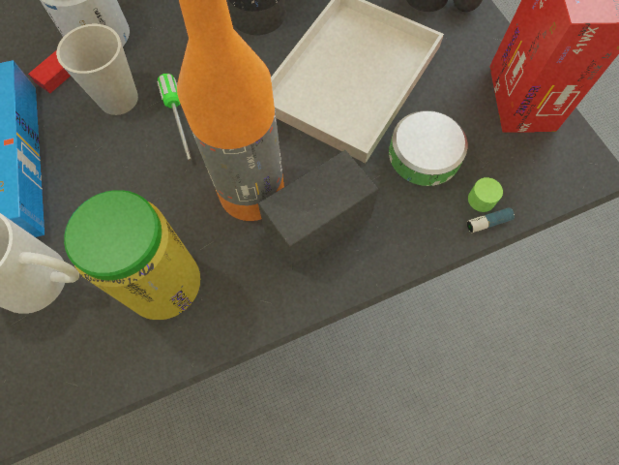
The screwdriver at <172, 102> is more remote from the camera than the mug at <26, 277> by 13 centimeters.
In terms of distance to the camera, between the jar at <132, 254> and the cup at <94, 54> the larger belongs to the cup.
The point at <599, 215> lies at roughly 125 centimeters from the camera.
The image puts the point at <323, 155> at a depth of 58 centimeters.
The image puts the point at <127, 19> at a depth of 66 centimeters.
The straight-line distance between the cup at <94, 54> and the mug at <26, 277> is 28 centimeters.
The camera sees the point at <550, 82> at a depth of 50 centimeters.
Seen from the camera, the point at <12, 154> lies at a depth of 52 centimeters.
